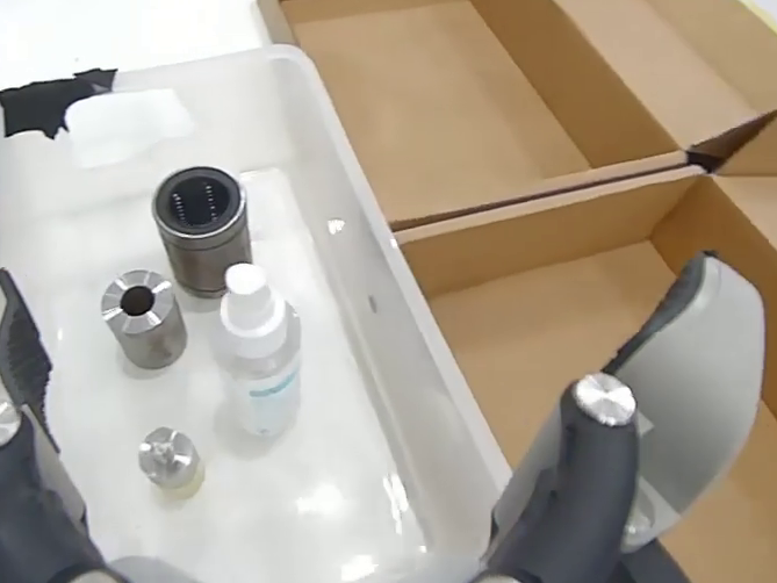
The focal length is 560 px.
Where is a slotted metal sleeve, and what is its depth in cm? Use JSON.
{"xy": [141, 318], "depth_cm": 28.7}
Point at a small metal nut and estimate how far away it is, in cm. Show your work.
Position in the image: (170, 459)
Endpoints: (151, 482), (192, 441)
Size in pixels = √((192 - 151)² + (482 - 441)²) = 58 px
True size ≈ 2.7 cm
Distance from the camera = focal length × true size / size in pixels = 560 × 2.7 / 58 = 26.1 cm
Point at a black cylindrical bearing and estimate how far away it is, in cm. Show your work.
Position in the image: (198, 229)
Endpoints: (164, 246), (245, 216)
Size in pixels = √((245 - 164)² + (246 - 216)²) = 86 px
True size ≈ 4.6 cm
Distance from the camera = focal length × true size / size in pixels = 560 × 4.6 / 86 = 30.0 cm
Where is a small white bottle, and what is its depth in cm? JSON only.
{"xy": [259, 360], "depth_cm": 22.6}
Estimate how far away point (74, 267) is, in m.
0.36
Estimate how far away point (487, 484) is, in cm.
20.6
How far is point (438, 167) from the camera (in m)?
0.41
